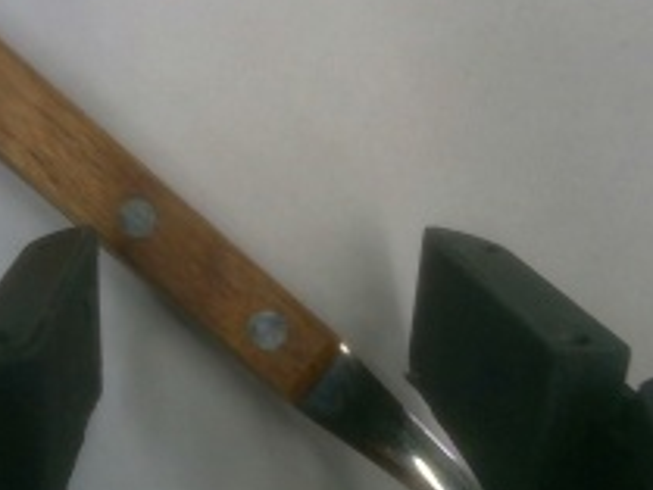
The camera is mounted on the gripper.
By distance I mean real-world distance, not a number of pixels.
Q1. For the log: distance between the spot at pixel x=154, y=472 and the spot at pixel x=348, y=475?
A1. I get 33 mm.

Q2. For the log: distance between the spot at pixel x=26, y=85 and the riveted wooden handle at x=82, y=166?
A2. I get 17 mm.

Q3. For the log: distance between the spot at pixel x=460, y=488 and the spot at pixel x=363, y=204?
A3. I get 48 mm.

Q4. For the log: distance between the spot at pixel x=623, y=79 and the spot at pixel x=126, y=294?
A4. I get 97 mm.

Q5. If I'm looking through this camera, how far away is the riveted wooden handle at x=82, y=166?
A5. 103 mm.

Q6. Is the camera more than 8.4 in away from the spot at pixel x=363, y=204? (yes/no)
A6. No.

